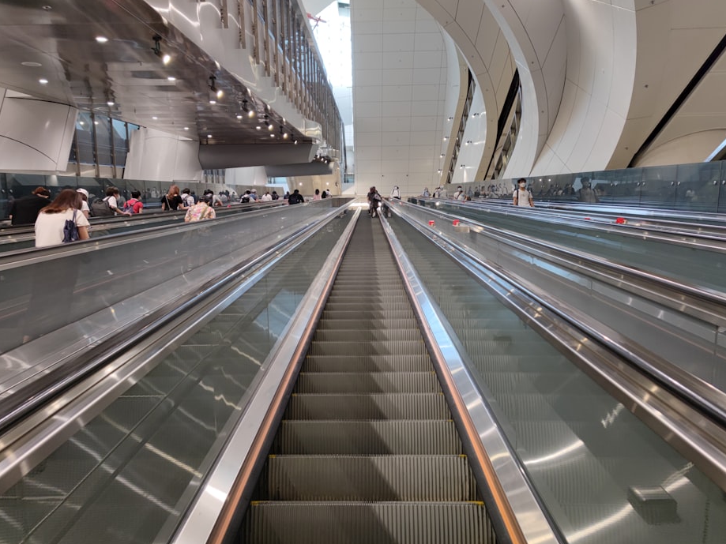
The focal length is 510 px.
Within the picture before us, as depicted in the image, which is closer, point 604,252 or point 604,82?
point 604,252

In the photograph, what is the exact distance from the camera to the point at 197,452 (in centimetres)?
239

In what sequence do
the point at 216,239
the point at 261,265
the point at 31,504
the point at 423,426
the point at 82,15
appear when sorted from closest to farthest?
the point at 31,504 → the point at 423,426 → the point at 261,265 → the point at 216,239 → the point at 82,15

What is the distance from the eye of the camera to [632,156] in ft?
44.7

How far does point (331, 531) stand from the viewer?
8.65 feet

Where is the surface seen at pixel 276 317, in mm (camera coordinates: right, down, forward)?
(-791, 420, 4641)

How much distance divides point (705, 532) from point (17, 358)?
302 cm

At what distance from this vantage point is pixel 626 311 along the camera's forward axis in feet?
7.51

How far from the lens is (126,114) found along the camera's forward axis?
17172 mm

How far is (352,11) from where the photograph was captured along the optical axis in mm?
33021

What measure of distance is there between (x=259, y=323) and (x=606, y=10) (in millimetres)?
12899

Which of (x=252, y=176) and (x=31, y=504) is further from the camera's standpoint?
(x=252, y=176)

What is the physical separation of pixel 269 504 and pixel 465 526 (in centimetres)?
104

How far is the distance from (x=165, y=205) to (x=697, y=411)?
12026 mm

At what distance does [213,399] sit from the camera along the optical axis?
267 centimetres

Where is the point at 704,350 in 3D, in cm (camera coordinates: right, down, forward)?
(115, 26, 173)

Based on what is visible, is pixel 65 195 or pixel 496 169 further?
pixel 496 169

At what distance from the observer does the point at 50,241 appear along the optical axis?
176 inches

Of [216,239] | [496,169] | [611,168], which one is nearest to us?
[216,239]

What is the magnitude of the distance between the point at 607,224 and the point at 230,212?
24.9 ft

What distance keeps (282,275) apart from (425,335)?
1.57m

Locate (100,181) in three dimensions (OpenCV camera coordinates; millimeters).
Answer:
(-6480, -2222, 12457)

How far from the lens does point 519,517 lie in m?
2.25
